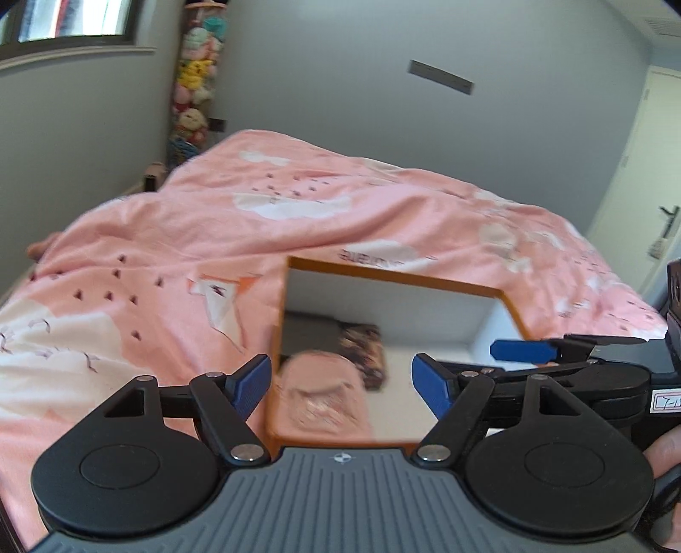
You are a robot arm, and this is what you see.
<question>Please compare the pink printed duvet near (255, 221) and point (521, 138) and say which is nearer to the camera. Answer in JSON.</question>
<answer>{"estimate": "pink printed duvet near (255, 221)"}</answer>
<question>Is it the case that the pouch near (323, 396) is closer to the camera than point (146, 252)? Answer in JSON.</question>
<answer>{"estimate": true}</answer>
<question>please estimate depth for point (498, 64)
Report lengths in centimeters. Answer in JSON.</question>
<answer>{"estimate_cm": 147.6}</answer>
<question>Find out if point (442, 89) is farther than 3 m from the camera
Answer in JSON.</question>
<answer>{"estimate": false}</answer>
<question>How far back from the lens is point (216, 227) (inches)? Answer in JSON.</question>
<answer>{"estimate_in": 17.6}</answer>
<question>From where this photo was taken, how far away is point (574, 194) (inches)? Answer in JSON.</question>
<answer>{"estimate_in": 74.9}</answer>
